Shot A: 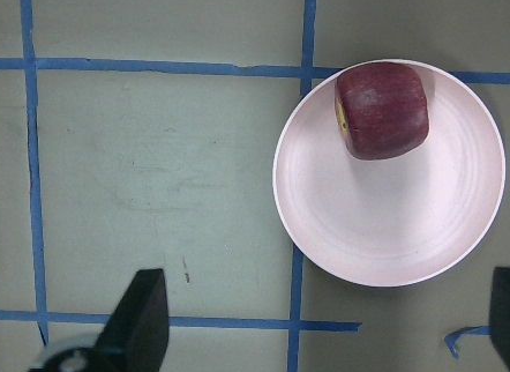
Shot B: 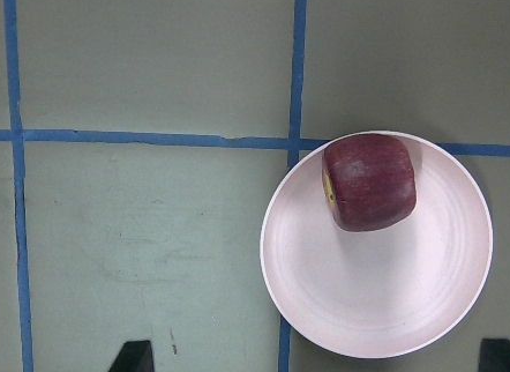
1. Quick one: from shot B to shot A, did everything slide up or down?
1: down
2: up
2: up
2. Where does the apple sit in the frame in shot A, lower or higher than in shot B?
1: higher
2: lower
1: higher
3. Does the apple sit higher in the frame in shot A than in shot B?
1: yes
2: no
1: yes
